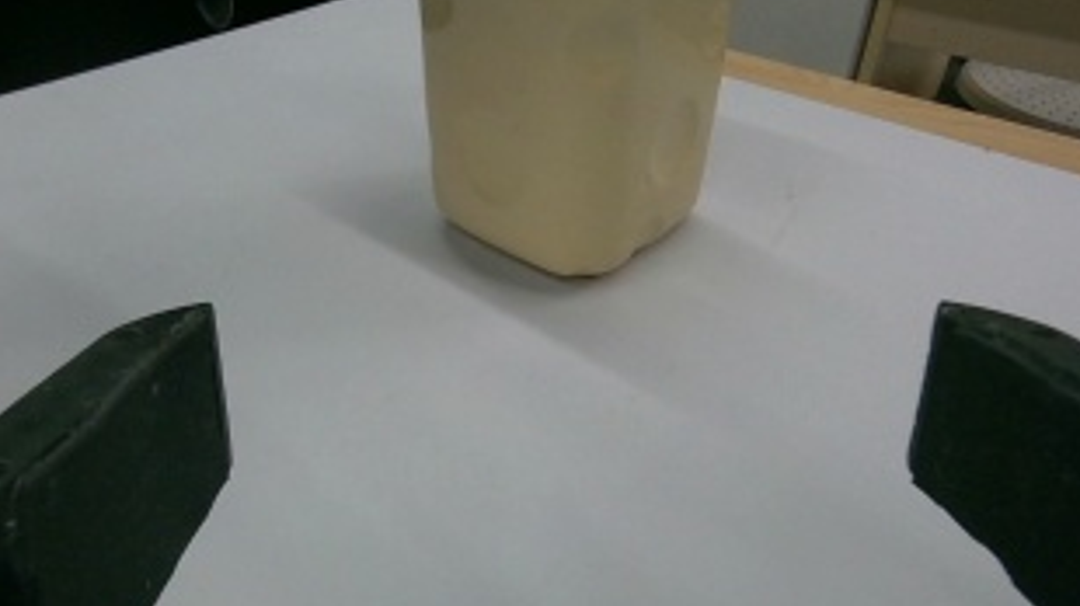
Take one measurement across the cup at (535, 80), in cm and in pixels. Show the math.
True span: about 9.6 cm
Edges: (426, 80), (719, 80)
Span in pixels = 719 - 426 = 293 px
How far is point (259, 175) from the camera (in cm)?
32.8
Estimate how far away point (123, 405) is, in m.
0.07
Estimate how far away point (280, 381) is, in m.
0.22
